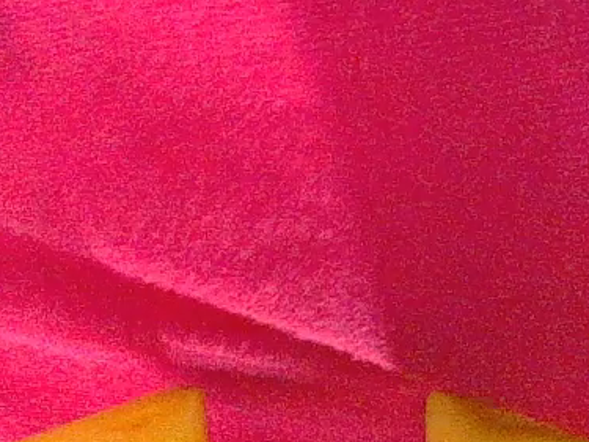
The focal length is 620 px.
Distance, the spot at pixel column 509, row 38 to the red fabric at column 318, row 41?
21 mm.
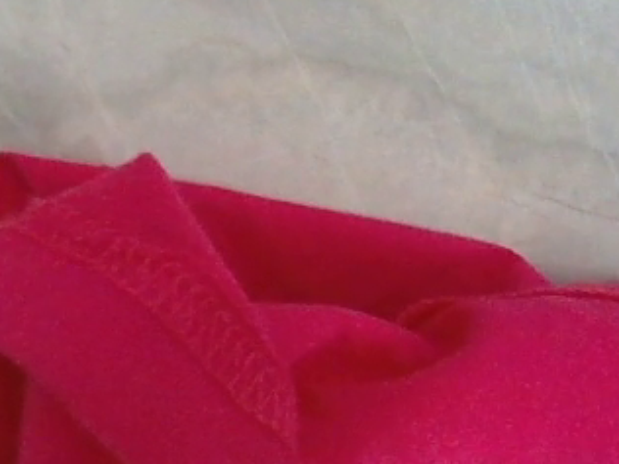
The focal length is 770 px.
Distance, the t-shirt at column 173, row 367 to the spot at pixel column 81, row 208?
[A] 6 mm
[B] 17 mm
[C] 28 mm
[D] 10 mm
[C] 28 mm
